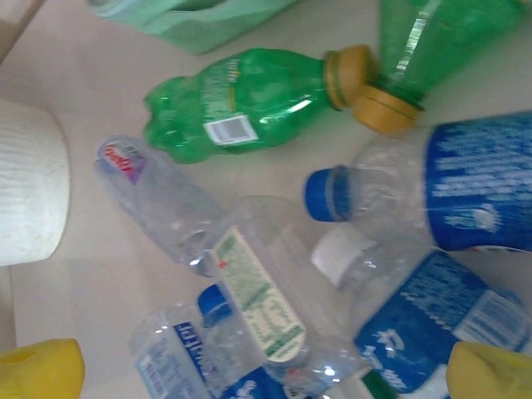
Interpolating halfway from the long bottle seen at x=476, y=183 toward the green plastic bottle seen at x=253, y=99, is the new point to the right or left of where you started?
Left.
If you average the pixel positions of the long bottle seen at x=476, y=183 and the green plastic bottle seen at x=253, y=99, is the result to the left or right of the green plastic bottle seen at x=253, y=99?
Right.
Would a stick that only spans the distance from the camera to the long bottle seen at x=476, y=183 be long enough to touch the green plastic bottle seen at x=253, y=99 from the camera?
No.
